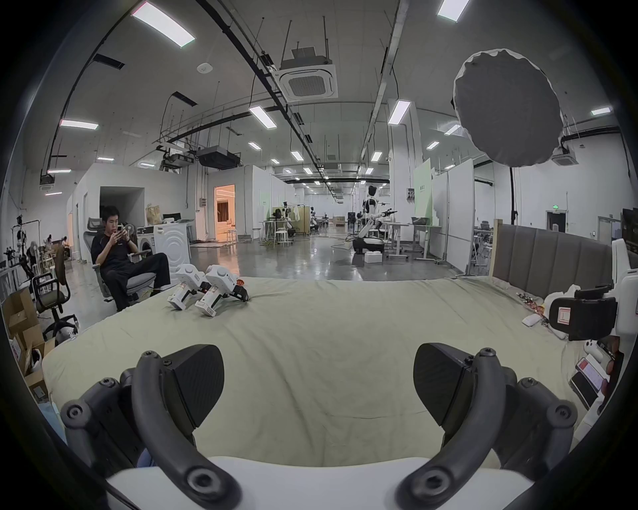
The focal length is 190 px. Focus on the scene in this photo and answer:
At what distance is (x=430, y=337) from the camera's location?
1.520ft

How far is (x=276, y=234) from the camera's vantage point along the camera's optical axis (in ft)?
17.981

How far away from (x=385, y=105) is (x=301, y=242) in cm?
542.1

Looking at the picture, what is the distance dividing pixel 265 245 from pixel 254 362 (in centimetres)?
549.3

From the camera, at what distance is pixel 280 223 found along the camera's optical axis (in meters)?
6.316

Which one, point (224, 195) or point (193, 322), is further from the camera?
point (224, 195)

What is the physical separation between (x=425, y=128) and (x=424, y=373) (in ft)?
24.487

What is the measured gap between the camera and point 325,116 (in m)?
5.444

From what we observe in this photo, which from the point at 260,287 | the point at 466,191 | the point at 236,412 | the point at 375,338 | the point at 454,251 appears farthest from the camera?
the point at 454,251

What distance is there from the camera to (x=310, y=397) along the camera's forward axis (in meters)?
0.303

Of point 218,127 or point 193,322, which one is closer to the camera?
point 193,322

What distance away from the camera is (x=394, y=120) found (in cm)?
366.9

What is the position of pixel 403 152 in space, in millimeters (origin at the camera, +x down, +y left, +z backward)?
(-3279, -2684, -5042)

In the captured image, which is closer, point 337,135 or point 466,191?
point 466,191

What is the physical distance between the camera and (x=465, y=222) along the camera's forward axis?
2281 mm

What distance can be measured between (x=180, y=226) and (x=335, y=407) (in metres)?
2.684

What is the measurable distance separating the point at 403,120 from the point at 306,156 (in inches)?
158.82

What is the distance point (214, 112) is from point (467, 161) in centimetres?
641.0

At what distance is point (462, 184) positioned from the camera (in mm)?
2249

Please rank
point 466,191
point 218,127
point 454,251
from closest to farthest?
point 466,191 < point 454,251 < point 218,127

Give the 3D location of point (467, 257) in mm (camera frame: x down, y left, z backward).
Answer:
(35, -2194, -2252)

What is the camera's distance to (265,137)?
6.094 meters

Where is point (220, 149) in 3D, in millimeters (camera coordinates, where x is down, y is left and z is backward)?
(-3587, 3336, -5139)
